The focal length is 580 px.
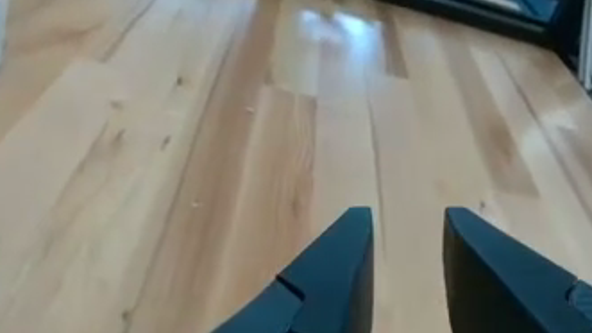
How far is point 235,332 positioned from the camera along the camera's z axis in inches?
2.54

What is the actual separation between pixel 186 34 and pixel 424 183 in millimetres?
242

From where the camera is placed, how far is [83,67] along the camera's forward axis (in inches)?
16.37

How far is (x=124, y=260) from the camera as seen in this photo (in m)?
0.28

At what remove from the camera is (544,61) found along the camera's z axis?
0.71 m

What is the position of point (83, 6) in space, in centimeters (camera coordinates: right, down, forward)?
(-17.6, -13.4, 49.5)

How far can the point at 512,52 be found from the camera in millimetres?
700

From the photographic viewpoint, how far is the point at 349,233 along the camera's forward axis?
9.3cm

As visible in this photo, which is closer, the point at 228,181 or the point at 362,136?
the point at 228,181

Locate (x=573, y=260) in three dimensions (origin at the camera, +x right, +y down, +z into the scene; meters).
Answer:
(0.184, 0.063, 0.371)

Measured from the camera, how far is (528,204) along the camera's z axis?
0.42 meters

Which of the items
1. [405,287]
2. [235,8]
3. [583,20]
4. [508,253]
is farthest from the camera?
[583,20]

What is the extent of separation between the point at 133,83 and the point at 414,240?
223 mm

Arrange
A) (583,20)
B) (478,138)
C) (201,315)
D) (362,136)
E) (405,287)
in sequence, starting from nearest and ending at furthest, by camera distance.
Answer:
1. (201,315)
2. (405,287)
3. (362,136)
4. (478,138)
5. (583,20)

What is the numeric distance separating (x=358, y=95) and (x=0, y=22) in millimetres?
265

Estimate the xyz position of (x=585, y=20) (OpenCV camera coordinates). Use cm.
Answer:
(37.1, -18.6, 69.8)

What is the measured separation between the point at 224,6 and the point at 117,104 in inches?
8.89

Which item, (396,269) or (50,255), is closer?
(50,255)

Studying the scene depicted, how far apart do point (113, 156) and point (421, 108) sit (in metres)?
0.27

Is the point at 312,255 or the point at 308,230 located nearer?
the point at 312,255

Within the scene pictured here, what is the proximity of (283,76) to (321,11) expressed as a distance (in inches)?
7.20

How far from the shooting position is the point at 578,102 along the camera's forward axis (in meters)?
0.62

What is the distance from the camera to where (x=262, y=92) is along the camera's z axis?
1.482ft
